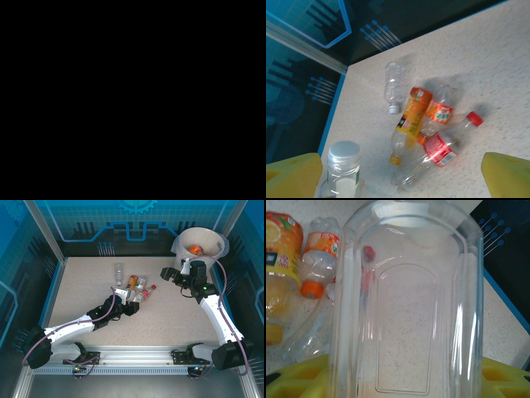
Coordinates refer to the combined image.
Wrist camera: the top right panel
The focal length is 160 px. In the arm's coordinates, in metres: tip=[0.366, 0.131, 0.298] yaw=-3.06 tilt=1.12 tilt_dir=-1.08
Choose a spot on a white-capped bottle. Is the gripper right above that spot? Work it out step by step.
White-capped bottle: pixel (343, 169)
Spot straight below the gripper: (502, 180)
Gap right in the picture: about -0.119 m
Gap up in the picture: about 0.007 m
Picture right, in the arm's axes = (cos(yaw), sin(yaw)) = (cos(-3.06), sin(-3.06)) = (-0.997, -0.082)
Picture up, in the arm's axes = (-sin(yaw), cos(yaw)) = (0.082, -0.997)
Move = gap right * picture right + gap up * picture up = -0.119 * (-0.997, -0.082) + 0.007 * (0.082, -0.997) = (0.119, 0.003) m
New position = tip + move = (0.366, 0.131) + (0.119, 0.003) = (0.485, 0.134) m
Distance to move = sqrt(0.119^2 + 0.003^2) = 0.119 m
Lined up (within 0.02 m)? 0.119 >= 0.02, so no
